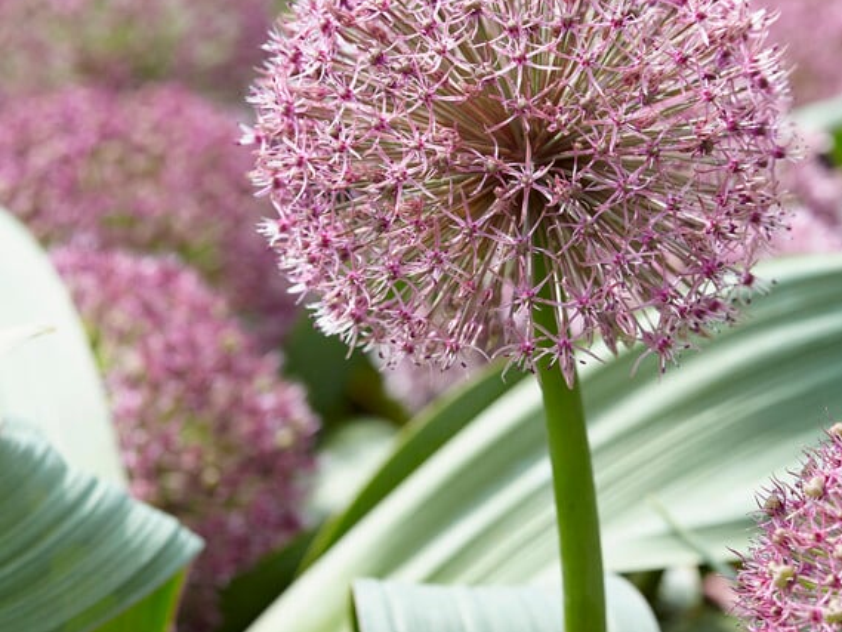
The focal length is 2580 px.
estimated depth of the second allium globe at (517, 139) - 56 centimetres
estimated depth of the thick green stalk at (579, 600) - 59 centimetres
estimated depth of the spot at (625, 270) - 56 centimetres
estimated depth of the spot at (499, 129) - 56 centimetres
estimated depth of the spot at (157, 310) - 80 centimetres
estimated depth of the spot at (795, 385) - 75 centimetres
